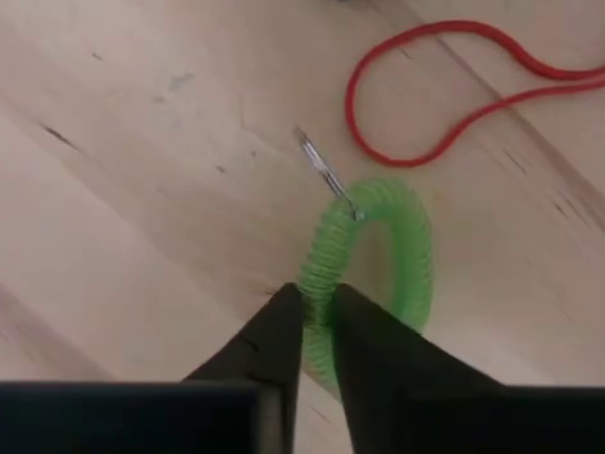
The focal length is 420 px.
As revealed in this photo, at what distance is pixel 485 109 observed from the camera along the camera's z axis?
10.9 centimetres

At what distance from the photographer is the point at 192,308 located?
12.0 centimetres

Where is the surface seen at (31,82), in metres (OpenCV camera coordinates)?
(-0.075, -0.040, 0.110)

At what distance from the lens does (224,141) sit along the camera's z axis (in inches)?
4.41

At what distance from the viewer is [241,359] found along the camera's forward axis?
0.212ft

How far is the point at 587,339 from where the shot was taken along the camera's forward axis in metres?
0.12

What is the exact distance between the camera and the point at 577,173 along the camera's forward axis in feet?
0.37

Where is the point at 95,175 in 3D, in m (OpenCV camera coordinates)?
(-0.058, -0.015, 0.114)

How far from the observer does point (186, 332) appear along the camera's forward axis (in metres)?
0.12

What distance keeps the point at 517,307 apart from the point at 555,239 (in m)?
0.02

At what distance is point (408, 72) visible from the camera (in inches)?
4.27

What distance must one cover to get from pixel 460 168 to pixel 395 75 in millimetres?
30

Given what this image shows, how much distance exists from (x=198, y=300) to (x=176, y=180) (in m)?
0.04

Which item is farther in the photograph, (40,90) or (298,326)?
(40,90)

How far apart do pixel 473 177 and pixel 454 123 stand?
1.5 centimetres

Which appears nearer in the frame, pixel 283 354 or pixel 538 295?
pixel 283 354

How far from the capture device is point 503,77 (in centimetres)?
10.8

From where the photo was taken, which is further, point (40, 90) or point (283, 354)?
point (40, 90)

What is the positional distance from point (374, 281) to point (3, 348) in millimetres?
115

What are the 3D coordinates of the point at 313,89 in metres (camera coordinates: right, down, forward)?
(0.003, -0.036, 0.110)

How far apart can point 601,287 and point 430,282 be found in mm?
47
